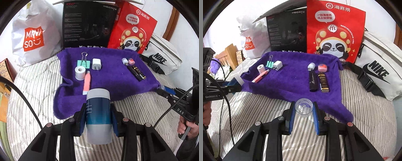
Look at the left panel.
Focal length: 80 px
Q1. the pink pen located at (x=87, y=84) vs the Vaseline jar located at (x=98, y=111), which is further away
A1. The pink pen is the farther one.

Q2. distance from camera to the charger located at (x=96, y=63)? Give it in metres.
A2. Approximately 0.233 metres.

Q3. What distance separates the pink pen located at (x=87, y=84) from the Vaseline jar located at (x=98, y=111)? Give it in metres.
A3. Looks like 0.115 metres.

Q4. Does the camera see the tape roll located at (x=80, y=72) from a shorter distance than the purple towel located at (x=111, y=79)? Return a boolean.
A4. True

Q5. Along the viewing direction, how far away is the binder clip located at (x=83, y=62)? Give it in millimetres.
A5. It's about 237 millimetres away.

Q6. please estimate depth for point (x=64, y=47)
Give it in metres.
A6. Roughly 0.280 metres.

